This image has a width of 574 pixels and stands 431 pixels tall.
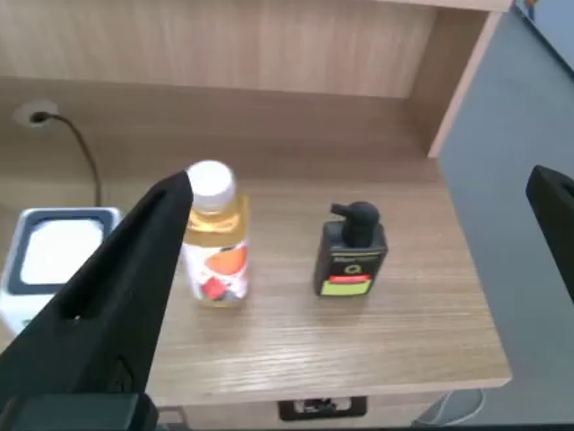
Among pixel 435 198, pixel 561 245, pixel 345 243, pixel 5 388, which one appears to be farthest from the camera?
pixel 435 198

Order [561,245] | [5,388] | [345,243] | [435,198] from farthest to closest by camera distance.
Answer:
1. [435,198]
2. [345,243]
3. [561,245]
4. [5,388]

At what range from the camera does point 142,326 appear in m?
0.091

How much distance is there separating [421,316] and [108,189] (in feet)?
1.396

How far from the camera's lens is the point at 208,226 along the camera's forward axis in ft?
1.242

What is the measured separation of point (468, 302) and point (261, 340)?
25.7 cm

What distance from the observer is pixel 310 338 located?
477mm

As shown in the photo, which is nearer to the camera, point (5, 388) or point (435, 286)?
point (5, 388)

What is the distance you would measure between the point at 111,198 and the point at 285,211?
22.1cm

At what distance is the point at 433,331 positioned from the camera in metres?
0.491

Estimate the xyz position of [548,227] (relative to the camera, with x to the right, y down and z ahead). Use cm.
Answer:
(6.9, 0.3, 10.8)

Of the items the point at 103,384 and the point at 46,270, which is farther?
the point at 46,270

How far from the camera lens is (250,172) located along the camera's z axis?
2.008 feet

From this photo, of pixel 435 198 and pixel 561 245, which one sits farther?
pixel 435 198

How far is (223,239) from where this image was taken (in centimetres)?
38.7

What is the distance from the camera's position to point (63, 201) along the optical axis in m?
0.558

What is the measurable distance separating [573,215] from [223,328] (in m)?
0.425

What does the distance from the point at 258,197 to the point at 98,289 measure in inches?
19.74

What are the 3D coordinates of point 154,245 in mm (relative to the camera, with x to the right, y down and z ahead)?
(-29, 7, 97)

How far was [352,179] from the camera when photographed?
24.41 inches

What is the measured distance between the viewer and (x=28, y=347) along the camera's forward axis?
7.2 cm

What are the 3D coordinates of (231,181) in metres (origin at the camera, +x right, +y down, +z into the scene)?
(-0.046, -0.029, 0.367)

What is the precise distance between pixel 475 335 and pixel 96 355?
505mm
